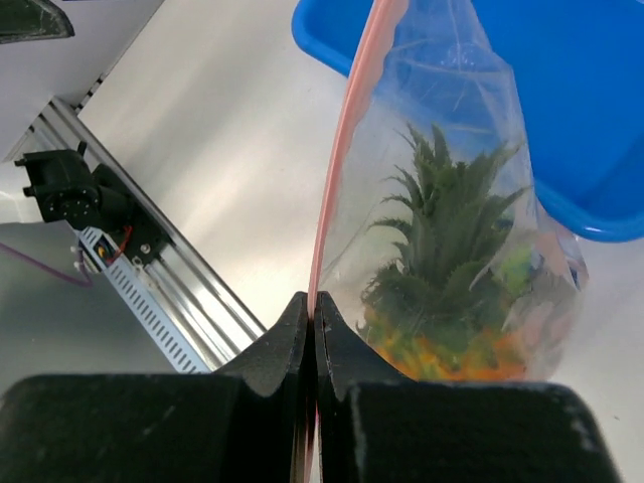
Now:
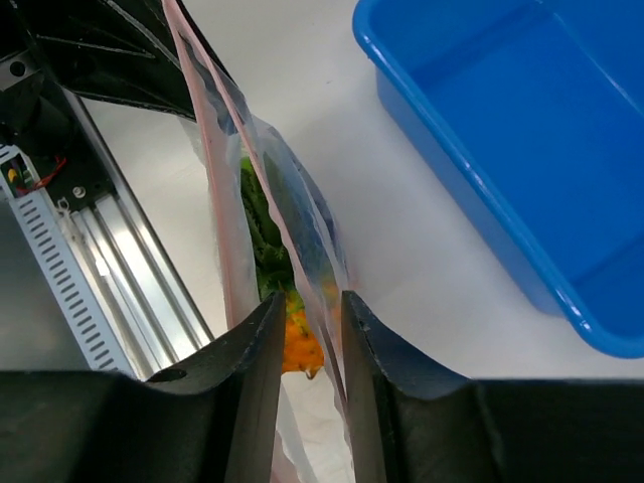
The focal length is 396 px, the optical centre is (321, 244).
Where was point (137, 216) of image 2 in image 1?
[193, 256]
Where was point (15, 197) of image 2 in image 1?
[107, 267]
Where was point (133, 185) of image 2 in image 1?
[185, 232]
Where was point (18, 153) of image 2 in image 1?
[101, 234]
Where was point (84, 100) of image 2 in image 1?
[134, 178]
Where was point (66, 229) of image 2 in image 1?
[144, 280]
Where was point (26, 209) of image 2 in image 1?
[116, 273]
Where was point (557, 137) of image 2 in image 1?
[537, 55]
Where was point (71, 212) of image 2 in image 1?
[144, 266]
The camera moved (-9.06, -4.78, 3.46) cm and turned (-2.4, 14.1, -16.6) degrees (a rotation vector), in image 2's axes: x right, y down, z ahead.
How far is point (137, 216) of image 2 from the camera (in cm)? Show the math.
Match in image 1: (193, 256)
Lens distortion: small
With the camera's turn undone = (193, 256) rotated by (2.4, -14.1, 16.6) degrees = (79, 183)
Disparity in x = 79 - 137 = -58 px
Pixels from centre = 79 - 321 = -242 px
Depth = (focal length * move right - pixels from centre * move ahead) / disparity = (396 * (-9.06) - (-242) * 3.46) / (-58) = (-3587.76 - (-837.32)) / (-58) = -2750.44 / (-58) = 47.4 cm
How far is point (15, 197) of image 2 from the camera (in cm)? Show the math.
Match in image 1: (107, 267)
Lens distortion: small
With the camera's turn undone = (107, 267) rotated by (2.4, -14.1, 16.6) degrees = (-35, 163)
Disparity in x = -35 - 15 = -50 px
Pixels from centre = -35 - 321 = -356 px
Depth = (focal length * move right - pixels from centre * move ahead) / disparity = (396 * (-9.06) - (-356) * 3.46) / (-50) = (-3587.76 - (-1231.76)) / (-50) = -2356 / (-50) = 47.1 cm
